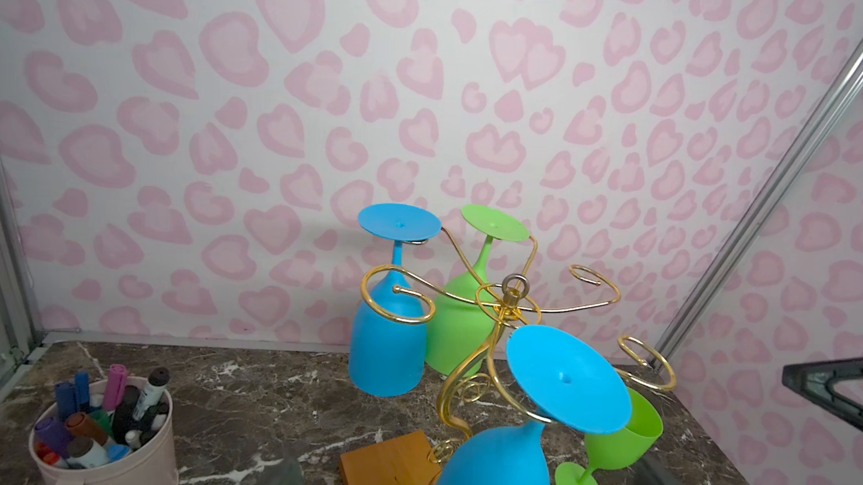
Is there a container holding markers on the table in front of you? Yes, a pale round container full of markers stands on the left of the table.
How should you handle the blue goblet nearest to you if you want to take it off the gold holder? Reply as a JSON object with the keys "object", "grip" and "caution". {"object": "nearest blue goblet", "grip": "hold it gently by the stem or the edge of its base", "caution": "move it slowly clear of the gold wire loop so the holder does not tip"}
How far is it from the fingertips to the markers @ (118, 411)? 425 mm.
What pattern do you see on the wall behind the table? The wall is covered in pink hearts on a white background.
